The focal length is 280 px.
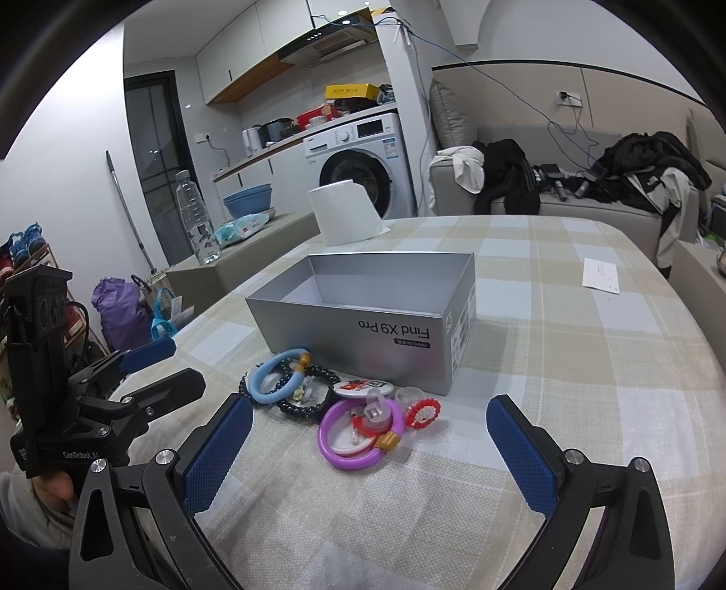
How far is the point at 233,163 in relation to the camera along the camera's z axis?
210.6cm

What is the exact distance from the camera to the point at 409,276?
25.7cm

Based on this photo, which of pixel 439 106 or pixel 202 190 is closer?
pixel 439 106

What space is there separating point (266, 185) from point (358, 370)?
2.471 feet

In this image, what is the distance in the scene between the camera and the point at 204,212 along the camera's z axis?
50.1cm

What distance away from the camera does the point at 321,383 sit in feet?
0.715

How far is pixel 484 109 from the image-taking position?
4.173 feet

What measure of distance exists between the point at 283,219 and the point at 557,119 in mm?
1680

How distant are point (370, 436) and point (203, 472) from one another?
10.9 cm

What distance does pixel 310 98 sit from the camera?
1.729 metres

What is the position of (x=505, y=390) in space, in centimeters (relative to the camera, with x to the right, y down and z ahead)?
(9.2, 5.1, 17.1)

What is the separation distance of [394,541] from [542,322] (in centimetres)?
21.1

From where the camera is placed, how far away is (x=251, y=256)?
55.3 cm

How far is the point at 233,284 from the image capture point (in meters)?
0.517

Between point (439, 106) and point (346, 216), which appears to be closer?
point (346, 216)

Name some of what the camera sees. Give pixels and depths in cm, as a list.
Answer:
- checked table (566, 408): 14.2 cm
- grey box (363, 336): 18.7 cm

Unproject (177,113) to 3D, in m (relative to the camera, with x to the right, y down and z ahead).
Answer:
(-1.609, -1.670, 1.424)

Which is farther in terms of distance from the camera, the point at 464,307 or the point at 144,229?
the point at 144,229
